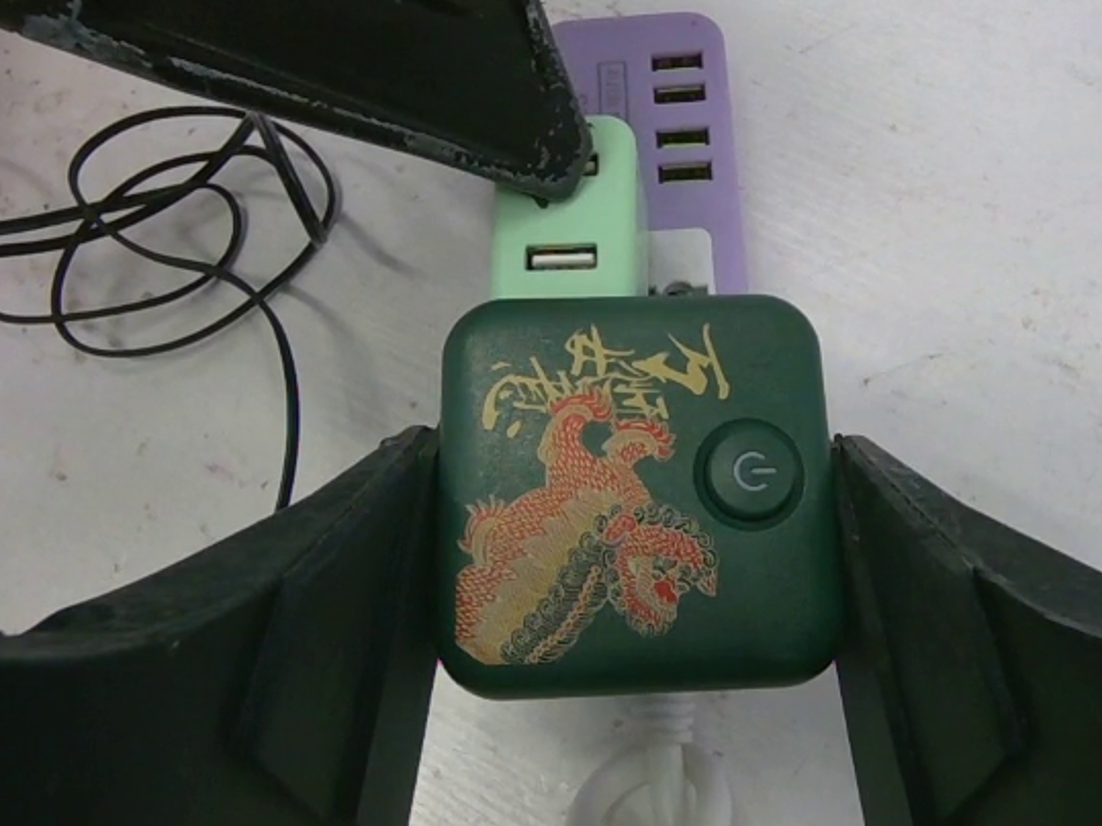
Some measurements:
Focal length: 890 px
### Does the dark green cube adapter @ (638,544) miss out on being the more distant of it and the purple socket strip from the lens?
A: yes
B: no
A

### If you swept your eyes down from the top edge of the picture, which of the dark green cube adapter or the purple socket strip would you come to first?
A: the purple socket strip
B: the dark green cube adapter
A

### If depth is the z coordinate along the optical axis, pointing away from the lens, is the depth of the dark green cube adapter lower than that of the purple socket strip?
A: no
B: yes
B

